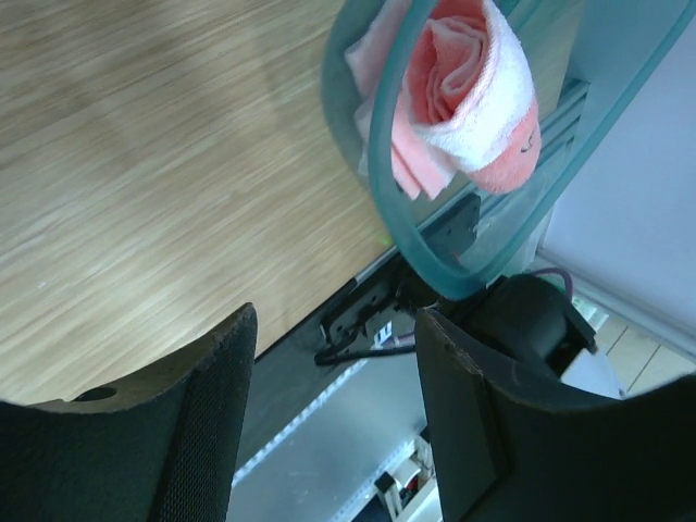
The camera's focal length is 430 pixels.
the towel at (x=468, y=109) axial distance ahead of gripper:
10.8 cm
lateral correction for the towel at (x=468, y=109):
right
